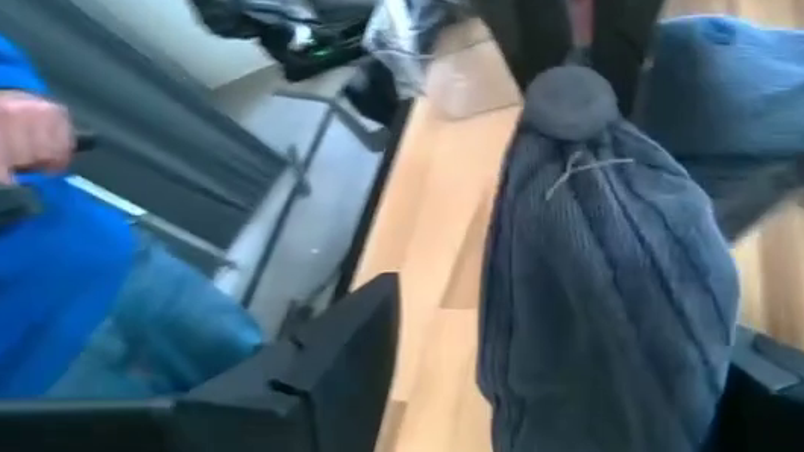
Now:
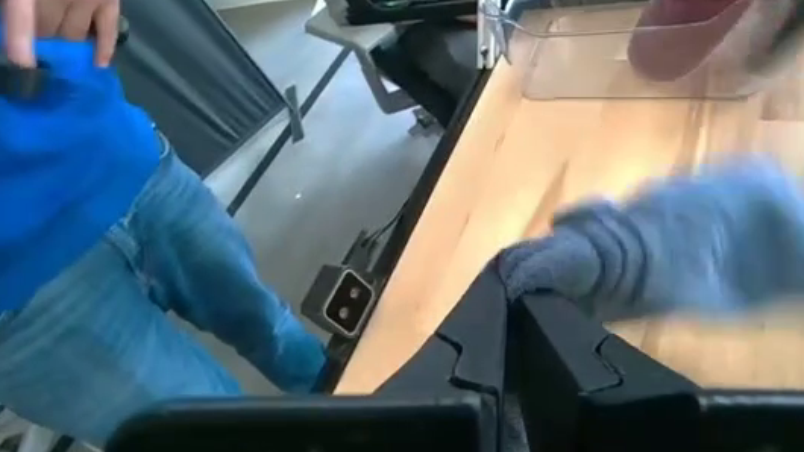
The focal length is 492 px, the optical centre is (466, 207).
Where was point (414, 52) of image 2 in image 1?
[384, 87]
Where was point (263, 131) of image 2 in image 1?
[271, 195]
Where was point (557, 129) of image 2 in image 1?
[480, 144]
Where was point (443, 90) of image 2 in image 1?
hidden
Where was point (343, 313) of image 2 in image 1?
hidden
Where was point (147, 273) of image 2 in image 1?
[143, 366]
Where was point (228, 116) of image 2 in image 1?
[235, 187]
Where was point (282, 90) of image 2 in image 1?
[284, 150]
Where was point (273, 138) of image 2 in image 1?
[283, 200]
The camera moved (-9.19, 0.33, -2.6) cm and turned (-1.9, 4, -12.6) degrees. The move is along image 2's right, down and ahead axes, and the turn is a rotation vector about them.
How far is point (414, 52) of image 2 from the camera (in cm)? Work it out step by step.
Match in image 1: (384, 87)
Lens distortion: small
Corrected for the turn = (384, 87) rotated by (1.9, -4, 12.6) degrees = (378, 49)
Disparity in x = 378 - 414 = -36 px
Pixels from centre = 378 - 466 = -88 px
Depth = (focal length * move right - pixels from centre * move ahead) / disparity = (492 * (-9.19) - (-88) * (-2.6)) / (-36) = (-4521.48 - 228.8) / (-36) = -4750.28 / (-36) = 132.0 cm
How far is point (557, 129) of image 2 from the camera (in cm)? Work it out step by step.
Match in image 1: (480, 144)
Lens distortion: small
Corrected for the turn = (480, 144) rotated by (1.9, -4, 12.6) degrees = (461, 128)
Disparity in x = 461 - 557 = -96 px
Pixels from centre = 461 - 466 = -5 px
Depth = (focal length * move right - pixels from centre * move ahead) / disparity = (492 * (-9.19) - (-5) * (-2.6)) / (-96) = (-4521.48 - 13) / (-96) = -4534.48 / (-96) = 47.2 cm
